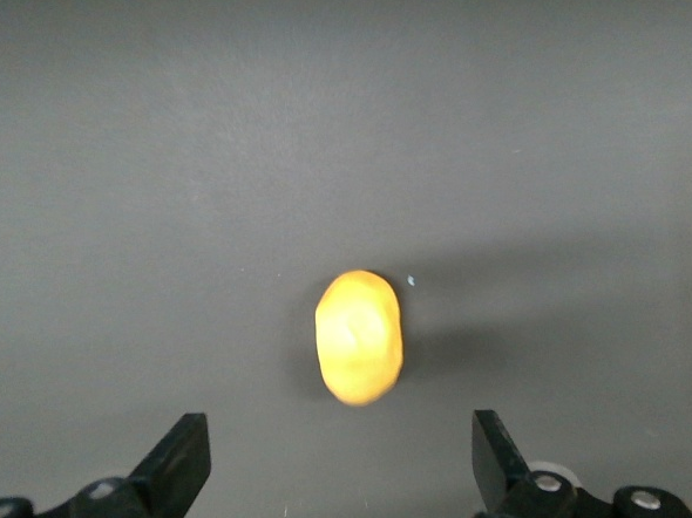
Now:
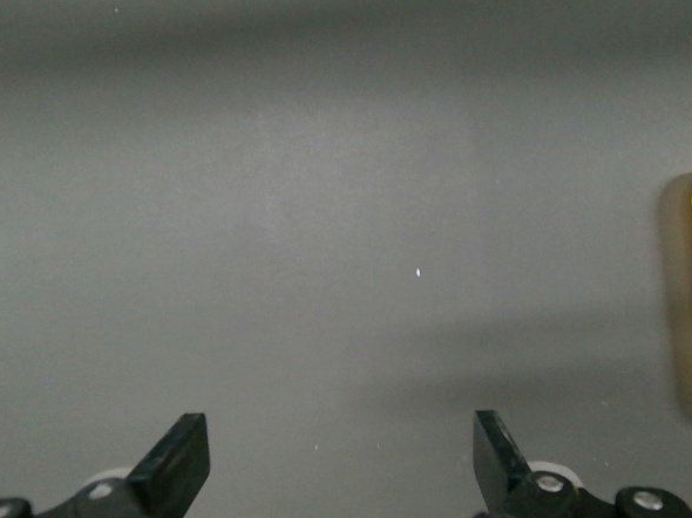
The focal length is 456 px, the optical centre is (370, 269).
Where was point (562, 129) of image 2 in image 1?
[603, 75]
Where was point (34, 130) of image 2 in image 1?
out of view
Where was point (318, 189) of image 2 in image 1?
[265, 169]
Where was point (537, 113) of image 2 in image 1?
[570, 52]
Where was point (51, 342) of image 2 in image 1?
out of view
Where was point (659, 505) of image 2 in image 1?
on the gripper
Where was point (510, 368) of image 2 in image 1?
[534, 398]
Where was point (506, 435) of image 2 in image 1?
on the gripper
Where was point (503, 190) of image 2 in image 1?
[524, 163]
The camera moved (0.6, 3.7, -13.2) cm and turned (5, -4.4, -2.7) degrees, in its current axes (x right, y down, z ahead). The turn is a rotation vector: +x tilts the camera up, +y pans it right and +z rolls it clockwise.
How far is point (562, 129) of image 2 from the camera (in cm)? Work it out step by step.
Same point in image 1: (603, 75)
Lens distortion: small
With the camera's turn undone = (603, 75) rotated by (-5, 4.4, 2.7) degrees = (649, 125)
Disparity in x = 649 - 562 = 87 px
Pixels from centre = 649 - 370 = 279 px
Depth = (focal length · move right - pixels from centre · move ahead) / disparity = (456 · 0.6 - 279 · (-13.2)) / 87 = (273.6 - (-3682.8)) / 87 = 3956.4 / 87 = 45.5 cm
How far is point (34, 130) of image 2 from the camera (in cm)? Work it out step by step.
Same point in image 1: out of view, so can't triangulate
Depth by eye ≈ 48.6 cm
